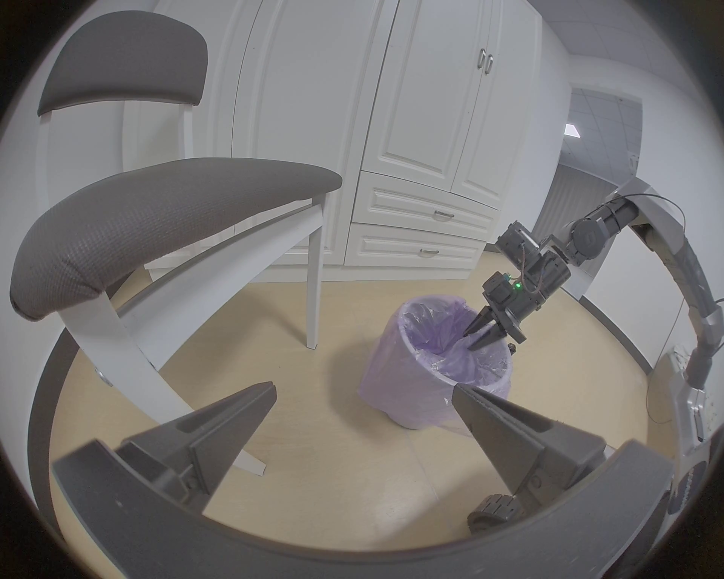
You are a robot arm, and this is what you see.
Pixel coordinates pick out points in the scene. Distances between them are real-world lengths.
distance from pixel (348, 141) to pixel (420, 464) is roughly 87 centimetres
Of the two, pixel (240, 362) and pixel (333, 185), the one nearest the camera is pixel (333, 185).
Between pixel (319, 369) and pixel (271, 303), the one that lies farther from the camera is pixel (271, 303).
